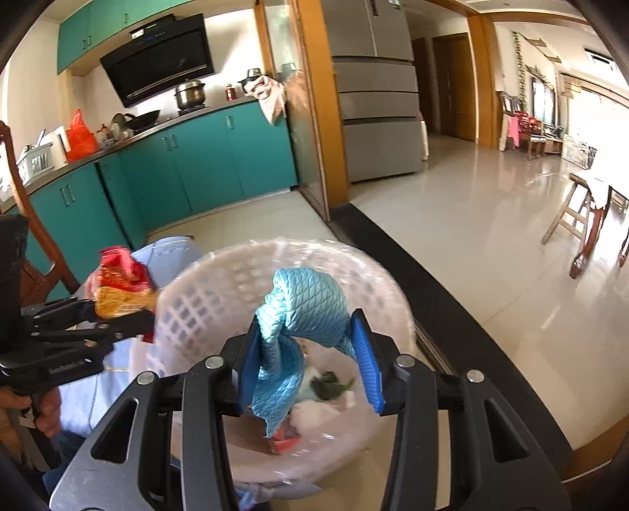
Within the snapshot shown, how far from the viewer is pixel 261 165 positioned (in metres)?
1.656

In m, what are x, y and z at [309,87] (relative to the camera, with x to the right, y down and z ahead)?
(-0.011, -0.772, 0.920)

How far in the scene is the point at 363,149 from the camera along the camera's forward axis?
5.350 feet

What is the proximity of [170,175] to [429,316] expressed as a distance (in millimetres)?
1780

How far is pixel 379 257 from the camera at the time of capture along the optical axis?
3.343ft

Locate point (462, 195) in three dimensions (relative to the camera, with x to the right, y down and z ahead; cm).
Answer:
(112.7, -45.0, 151.7)

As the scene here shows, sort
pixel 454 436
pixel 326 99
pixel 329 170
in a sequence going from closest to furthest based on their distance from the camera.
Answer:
pixel 454 436 → pixel 326 99 → pixel 329 170

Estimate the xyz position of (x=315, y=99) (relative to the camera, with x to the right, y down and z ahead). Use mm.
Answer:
(16, -733, 965)

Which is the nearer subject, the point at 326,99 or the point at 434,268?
the point at 434,268

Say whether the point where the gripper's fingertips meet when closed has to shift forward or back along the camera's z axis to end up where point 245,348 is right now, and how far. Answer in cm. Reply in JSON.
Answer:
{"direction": "back", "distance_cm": 4.4}

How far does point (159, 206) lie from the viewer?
5.089ft

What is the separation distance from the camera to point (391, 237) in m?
1.130

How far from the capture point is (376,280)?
0.782 ft

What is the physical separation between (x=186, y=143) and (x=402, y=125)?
160.3 centimetres

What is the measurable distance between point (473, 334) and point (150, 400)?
2.693 feet

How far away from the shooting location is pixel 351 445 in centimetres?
11.0

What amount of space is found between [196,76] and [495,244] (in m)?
2.492

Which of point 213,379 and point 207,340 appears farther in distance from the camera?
point 207,340

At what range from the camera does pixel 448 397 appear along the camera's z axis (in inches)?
2.40

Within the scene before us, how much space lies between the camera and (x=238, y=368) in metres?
0.074

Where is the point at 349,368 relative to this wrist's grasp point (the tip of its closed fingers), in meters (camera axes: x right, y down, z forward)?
(0.054, 0.128, 0.193)

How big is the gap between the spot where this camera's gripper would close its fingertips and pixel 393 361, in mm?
60

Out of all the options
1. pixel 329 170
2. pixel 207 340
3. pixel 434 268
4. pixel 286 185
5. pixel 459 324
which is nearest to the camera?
pixel 207 340

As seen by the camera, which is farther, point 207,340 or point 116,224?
point 116,224

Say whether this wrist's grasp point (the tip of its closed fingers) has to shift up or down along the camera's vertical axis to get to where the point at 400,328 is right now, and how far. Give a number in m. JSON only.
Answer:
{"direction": "down", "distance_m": 0.024}

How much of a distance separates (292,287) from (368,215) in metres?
1.352

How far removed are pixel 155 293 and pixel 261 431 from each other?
0.860 ft
